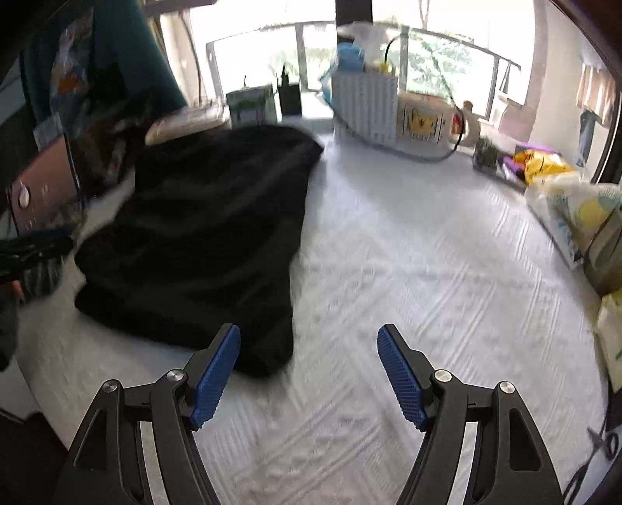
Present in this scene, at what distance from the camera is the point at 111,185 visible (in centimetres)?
34.0

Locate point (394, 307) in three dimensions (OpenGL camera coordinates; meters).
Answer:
(0.061, -0.030, -0.162)

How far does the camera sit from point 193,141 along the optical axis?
30.9 centimetres

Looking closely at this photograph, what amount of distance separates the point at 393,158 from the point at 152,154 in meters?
0.343

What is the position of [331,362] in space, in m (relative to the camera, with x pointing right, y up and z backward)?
(0.014, -0.062, -0.143)

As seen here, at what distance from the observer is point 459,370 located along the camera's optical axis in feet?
0.412

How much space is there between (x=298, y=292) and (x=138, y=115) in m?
0.476

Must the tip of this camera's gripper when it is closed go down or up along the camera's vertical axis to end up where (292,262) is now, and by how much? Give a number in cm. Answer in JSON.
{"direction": "up", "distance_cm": 3.9}

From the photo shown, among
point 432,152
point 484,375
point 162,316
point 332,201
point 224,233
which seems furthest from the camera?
point 432,152

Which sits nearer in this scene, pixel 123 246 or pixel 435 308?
pixel 435 308

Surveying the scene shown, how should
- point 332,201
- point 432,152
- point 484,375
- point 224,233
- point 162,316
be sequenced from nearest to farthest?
point 484,375 → point 162,316 → point 224,233 → point 332,201 → point 432,152

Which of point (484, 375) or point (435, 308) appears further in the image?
point (435, 308)

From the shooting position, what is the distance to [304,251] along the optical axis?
201mm

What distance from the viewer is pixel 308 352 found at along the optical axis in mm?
149

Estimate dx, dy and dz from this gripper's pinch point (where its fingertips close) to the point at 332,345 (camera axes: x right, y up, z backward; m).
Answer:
(0.014, -0.016, -0.021)

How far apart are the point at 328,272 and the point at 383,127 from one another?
0.260 m

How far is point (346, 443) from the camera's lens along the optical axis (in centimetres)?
11.1

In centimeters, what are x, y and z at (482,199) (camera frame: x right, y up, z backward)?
(21.2, 8.1, -22.8)

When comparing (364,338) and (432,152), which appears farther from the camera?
(432,152)

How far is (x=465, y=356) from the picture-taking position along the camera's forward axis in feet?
0.428

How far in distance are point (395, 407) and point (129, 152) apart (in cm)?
56.3

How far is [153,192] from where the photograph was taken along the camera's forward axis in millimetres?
243

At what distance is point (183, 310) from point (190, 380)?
0.334 feet

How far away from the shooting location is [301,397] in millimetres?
131

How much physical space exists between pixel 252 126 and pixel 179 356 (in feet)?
1.033

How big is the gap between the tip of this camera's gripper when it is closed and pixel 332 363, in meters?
0.032

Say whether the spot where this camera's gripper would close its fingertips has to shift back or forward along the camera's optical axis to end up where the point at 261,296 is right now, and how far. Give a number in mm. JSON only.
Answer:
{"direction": "forward", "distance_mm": 35}
